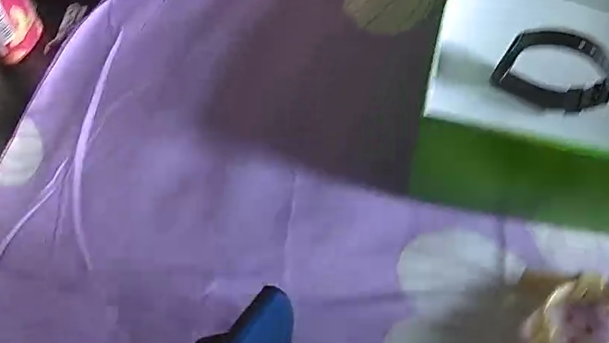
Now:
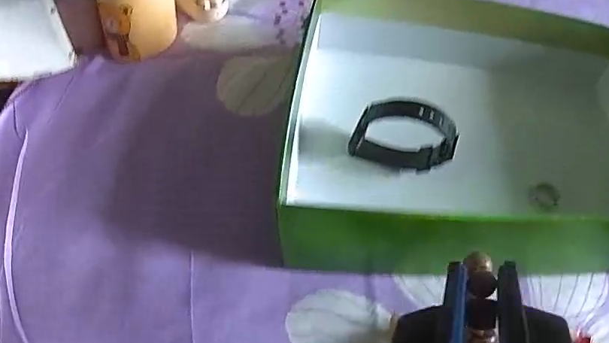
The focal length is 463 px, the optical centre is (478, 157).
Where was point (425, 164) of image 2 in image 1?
[575, 105]
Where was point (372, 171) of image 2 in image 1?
[515, 107]
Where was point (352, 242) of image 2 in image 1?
[497, 176]
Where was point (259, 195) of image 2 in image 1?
[384, 117]
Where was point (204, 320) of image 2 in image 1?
[303, 247]
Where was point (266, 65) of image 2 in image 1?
out of view
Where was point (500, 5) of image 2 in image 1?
out of view
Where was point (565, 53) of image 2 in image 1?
out of view
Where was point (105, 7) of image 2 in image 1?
out of view
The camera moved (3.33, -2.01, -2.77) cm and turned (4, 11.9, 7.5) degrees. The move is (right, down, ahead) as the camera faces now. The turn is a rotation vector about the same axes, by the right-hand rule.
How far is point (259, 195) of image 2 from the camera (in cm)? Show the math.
In image 1: (384, 117)
Lens distortion: too large to triangulate
Depth ~ 27.2 cm
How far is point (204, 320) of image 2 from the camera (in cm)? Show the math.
In image 1: (303, 247)
Lens distortion: too large to triangulate
Depth ~ 21.2 cm
